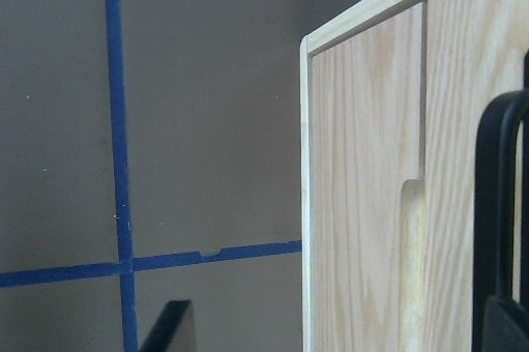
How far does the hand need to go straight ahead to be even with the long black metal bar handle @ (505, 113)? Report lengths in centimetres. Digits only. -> 0.8
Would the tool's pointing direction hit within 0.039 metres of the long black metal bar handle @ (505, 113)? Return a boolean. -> false
